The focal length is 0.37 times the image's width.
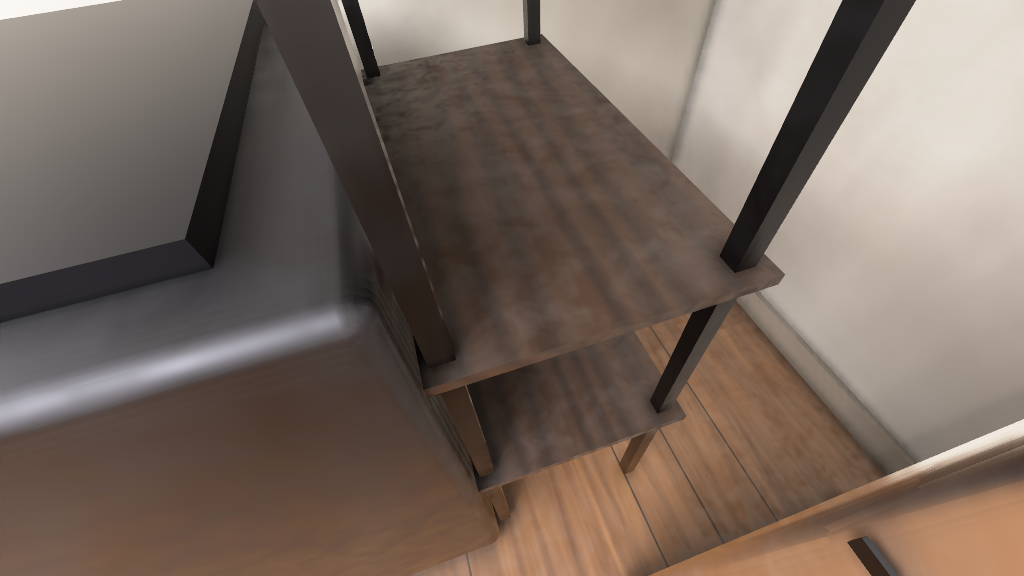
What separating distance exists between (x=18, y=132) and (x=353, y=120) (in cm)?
35.8

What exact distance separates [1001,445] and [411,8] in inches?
39.48

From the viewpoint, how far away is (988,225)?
636 mm

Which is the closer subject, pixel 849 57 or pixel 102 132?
pixel 849 57

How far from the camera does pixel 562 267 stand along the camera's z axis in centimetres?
41.0

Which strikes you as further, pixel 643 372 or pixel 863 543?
pixel 643 372

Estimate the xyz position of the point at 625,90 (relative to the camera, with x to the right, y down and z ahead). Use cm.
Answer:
(31.2, -54.3, 112.0)

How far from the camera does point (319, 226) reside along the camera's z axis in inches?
10.51

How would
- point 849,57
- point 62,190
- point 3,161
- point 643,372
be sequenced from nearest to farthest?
point 849,57 < point 62,190 < point 3,161 < point 643,372

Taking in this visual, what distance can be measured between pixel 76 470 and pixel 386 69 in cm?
70.5

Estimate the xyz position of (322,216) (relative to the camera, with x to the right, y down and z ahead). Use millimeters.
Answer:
(-127, -48, 273)

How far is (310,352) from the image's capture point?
0.746 ft

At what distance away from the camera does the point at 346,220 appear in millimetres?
274

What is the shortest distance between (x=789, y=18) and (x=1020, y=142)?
468 millimetres

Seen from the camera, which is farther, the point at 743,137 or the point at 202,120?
the point at 743,137

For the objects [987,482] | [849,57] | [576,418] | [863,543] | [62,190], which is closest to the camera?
[987,482]

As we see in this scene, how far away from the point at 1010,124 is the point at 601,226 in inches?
25.68

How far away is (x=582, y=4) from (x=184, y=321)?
1022 millimetres

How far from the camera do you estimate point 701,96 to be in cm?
115.2

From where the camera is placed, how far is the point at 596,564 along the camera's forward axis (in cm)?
84.3

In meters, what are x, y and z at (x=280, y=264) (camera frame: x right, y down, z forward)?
(-0.140, -0.014, 0.247)

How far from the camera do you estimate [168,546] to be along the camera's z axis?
0.36 meters

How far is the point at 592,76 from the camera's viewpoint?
1.06 metres
